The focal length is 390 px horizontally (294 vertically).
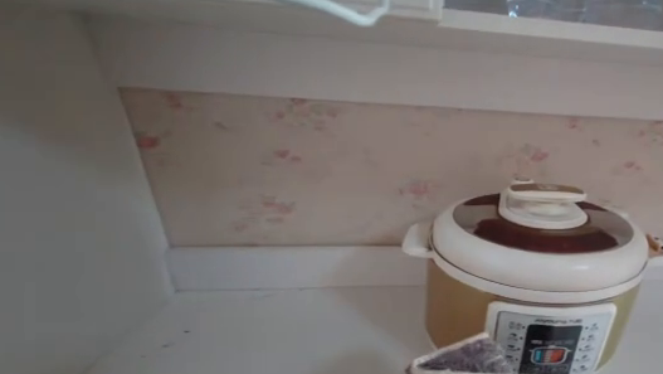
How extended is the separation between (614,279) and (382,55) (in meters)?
0.422

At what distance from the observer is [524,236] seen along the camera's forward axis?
0.370m

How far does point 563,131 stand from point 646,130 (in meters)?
0.148

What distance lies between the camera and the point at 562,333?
13.06 inches

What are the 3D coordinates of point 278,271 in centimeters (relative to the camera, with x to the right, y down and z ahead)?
(-8.5, 19.8, 77.5)

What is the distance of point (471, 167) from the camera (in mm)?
600

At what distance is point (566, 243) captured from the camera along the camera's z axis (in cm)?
34.8

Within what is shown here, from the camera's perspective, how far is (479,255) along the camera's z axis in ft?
1.218

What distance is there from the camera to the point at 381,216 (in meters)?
0.686

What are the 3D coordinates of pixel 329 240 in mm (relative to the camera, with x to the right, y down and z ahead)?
(-2, 125, 744)

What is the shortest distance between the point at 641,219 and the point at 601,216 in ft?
1.017

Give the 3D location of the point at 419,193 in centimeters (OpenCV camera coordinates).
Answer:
(13.7, 1.4, 64.4)

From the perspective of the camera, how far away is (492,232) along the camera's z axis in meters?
0.392

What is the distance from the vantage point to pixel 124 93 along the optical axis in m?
0.653

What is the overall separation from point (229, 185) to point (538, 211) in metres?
0.478

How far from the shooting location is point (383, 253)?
0.751 m
